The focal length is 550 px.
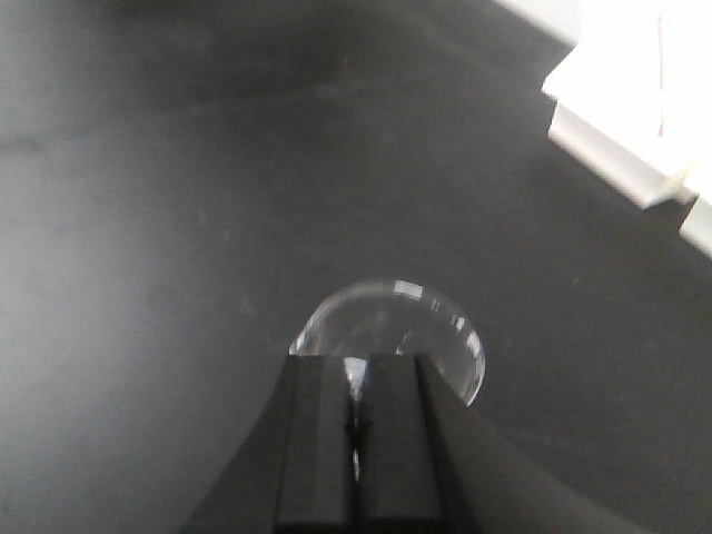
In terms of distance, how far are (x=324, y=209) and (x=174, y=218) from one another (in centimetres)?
11.6

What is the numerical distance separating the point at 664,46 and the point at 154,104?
50.5 cm

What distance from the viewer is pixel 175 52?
60.3 cm

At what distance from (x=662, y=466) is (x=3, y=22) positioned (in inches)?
29.34

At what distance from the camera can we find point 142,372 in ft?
1.058

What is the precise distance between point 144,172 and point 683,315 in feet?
1.421

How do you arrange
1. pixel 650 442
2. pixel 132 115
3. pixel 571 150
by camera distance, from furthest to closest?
1. pixel 571 150
2. pixel 132 115
3. pixel 650 442

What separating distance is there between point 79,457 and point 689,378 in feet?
1.232

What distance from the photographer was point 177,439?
0.973 feet

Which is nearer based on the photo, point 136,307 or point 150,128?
point 136,307

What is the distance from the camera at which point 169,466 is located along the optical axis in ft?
0.939

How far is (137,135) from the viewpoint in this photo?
486mm

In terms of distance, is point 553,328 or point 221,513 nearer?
point 221,513

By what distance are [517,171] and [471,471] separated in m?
0.480

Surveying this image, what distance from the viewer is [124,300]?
1.172 ft

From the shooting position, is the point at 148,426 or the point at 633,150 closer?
the point at 148,426

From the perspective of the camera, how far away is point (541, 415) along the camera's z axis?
33.7 centimetres

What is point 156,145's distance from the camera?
0.479 m

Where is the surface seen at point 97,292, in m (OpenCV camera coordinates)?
(-0.169, 0.028, 0.360)

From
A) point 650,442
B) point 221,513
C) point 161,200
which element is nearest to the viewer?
point 221,513

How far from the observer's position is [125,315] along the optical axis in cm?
34.9

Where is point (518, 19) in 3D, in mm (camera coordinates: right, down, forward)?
(232, -332, 801)

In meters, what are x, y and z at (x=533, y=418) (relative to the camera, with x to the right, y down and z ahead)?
(0.106, 0.102, 0.334)
